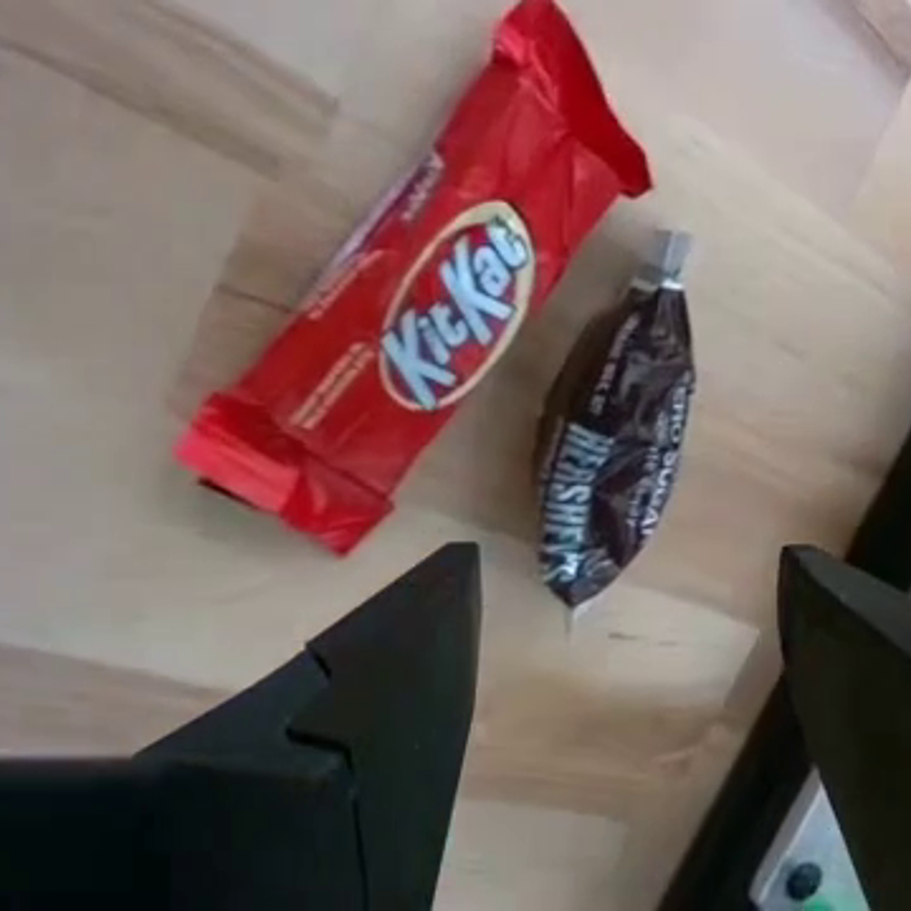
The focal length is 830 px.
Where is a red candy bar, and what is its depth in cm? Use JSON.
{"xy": [309, 439], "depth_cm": 13.8}
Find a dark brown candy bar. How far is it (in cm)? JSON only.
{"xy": [613, 421], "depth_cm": 15.4}
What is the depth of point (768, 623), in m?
0.209
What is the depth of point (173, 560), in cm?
14.6
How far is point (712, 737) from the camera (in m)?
0.212
